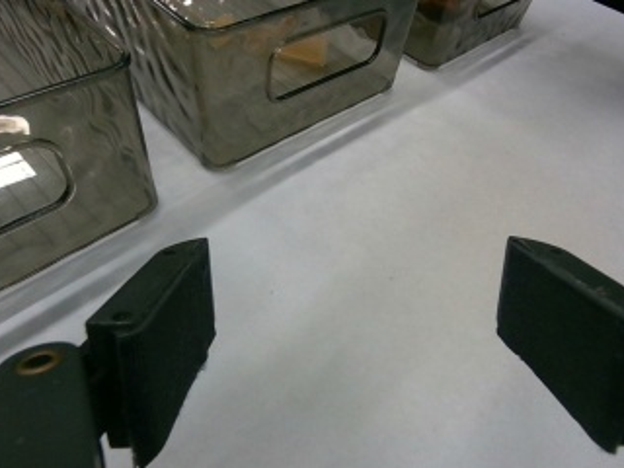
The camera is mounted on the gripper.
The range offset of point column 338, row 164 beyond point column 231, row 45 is 6.6cm.
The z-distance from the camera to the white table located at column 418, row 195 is 22.9cm.
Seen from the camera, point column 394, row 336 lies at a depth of 17.6cm.
